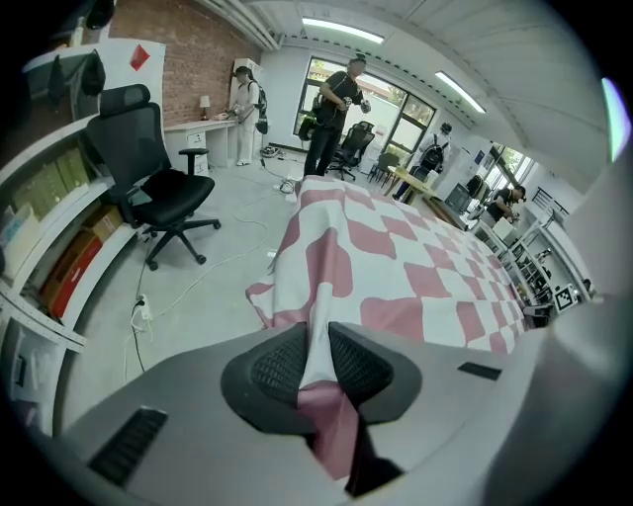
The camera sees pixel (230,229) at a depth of 129 centimetres.
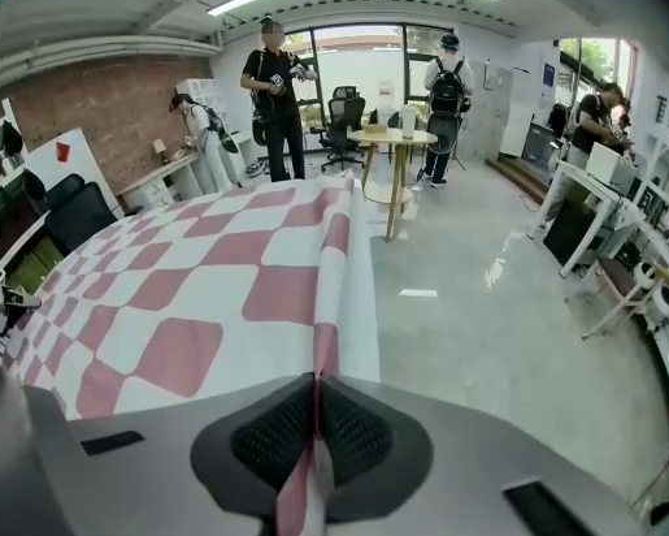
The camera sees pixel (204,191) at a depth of 273 centimetres.
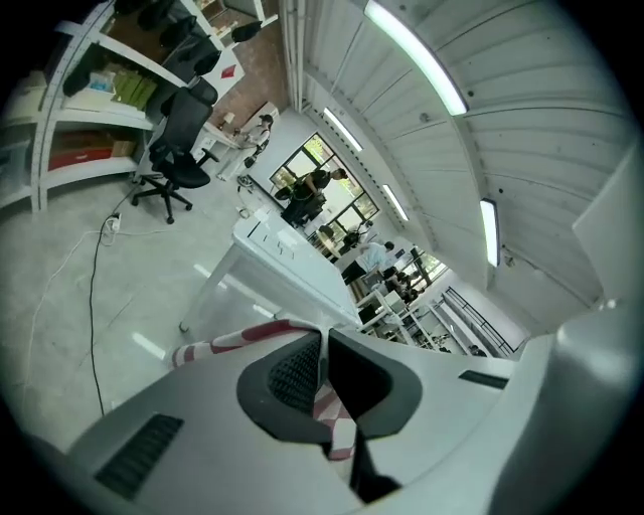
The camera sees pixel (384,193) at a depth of 534 centimetres.
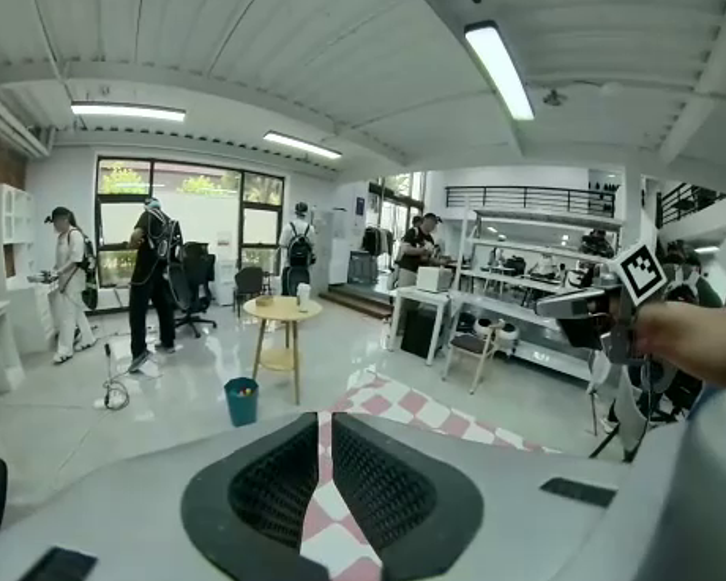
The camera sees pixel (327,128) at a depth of 308 centimetres.
